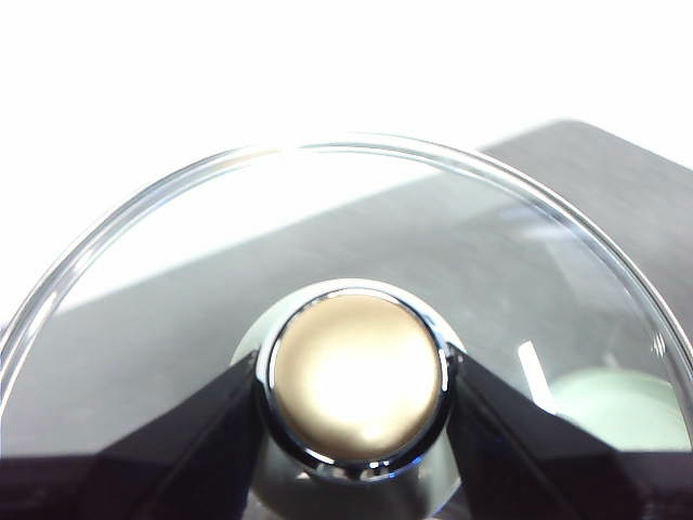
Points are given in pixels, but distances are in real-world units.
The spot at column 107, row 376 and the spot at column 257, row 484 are 54.9 centimeters apart.
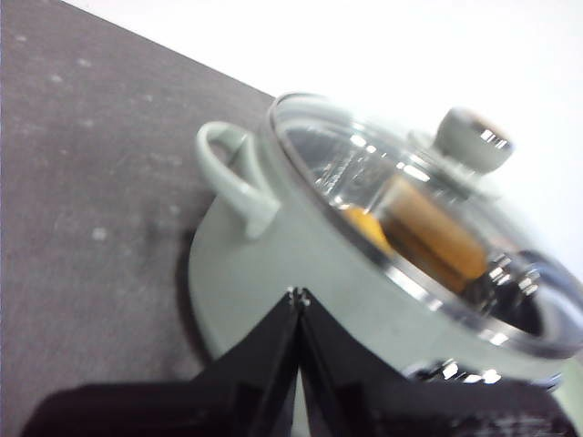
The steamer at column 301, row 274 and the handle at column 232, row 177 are 5.7 centimeters apart.
